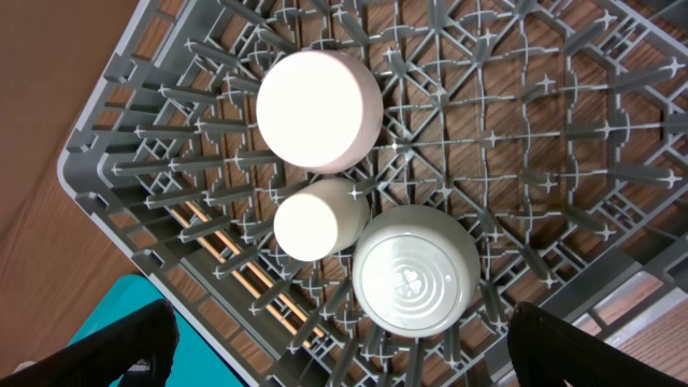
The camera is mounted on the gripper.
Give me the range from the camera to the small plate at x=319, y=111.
Close to 29.8 cm.

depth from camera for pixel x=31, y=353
I'd say 58.6 cm.

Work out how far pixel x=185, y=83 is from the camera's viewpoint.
Roughly 42.1 cm from the viewpoint.

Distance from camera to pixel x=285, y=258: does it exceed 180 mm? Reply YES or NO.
YES.

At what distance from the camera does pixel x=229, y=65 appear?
The depth is 38.5 cm.

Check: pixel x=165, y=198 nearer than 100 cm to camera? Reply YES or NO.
YES.

